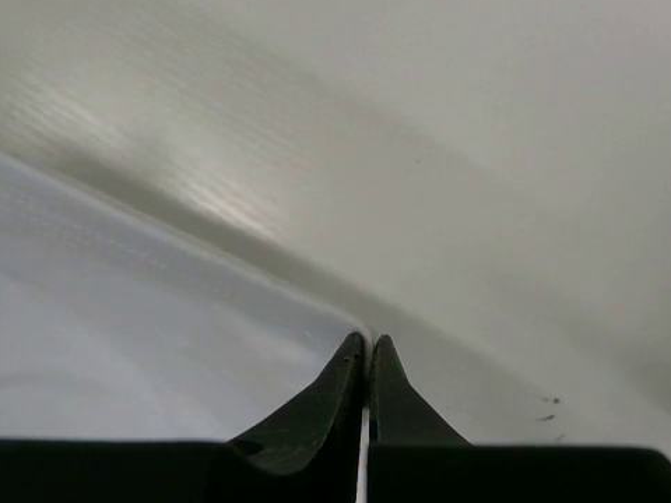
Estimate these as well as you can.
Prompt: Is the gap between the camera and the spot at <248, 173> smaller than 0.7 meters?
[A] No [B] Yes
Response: B

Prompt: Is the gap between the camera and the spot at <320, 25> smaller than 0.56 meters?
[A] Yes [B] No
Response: A

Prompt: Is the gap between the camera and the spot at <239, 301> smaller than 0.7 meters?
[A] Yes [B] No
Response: A

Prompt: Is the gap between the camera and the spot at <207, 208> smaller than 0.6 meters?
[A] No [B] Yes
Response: B

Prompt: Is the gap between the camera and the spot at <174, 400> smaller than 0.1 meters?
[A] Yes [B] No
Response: B

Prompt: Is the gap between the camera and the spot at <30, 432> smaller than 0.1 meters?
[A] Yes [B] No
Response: B

